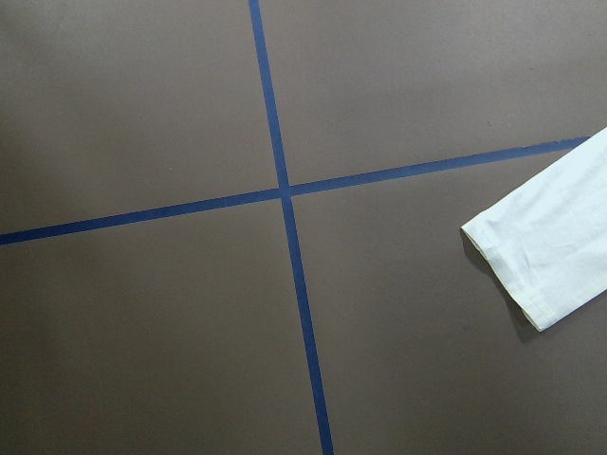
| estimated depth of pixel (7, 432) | 40.4 cm |
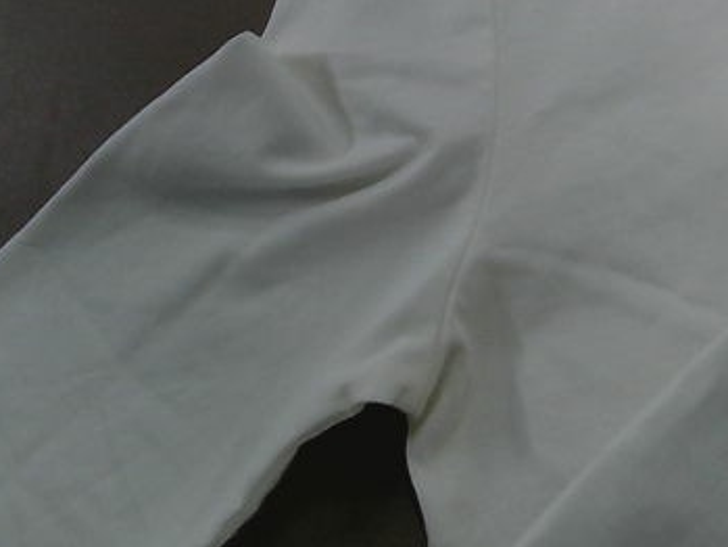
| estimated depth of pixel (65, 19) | 36.8 cm |
